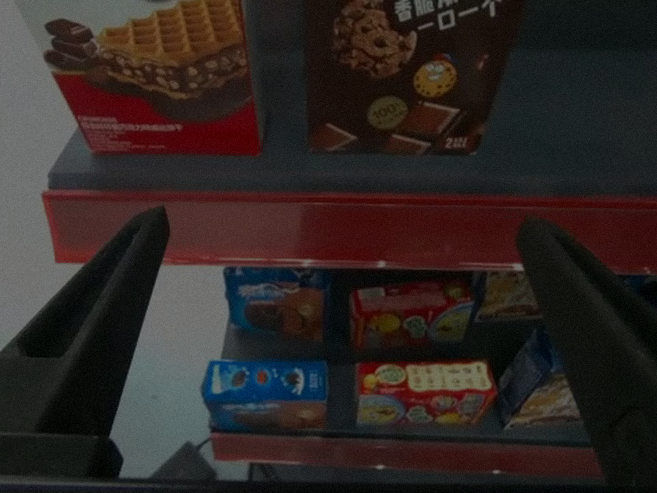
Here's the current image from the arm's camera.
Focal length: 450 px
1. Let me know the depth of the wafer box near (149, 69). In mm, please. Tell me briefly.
206 millimeters or so.
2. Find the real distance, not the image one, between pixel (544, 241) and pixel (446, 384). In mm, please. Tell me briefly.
I'd say 409 millimeters.
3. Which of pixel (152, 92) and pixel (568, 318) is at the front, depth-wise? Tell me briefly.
That's pixel (568, 318).
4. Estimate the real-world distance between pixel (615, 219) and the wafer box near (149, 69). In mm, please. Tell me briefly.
I get 242 millimeters.
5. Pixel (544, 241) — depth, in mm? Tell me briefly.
Depth: 115 millimeters.
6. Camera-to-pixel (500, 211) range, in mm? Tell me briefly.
231 millimeters or so.
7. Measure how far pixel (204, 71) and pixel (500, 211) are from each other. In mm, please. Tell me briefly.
Looks like 160 millimeters.
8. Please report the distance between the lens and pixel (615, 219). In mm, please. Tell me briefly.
I'd estimate 233 millimeters.
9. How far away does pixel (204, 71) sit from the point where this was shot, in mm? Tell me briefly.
206 millimeters from the camera.
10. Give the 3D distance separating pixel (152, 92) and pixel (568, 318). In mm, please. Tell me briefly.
That's roughly 201 millimeters.
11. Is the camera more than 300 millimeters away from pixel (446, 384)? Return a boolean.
True
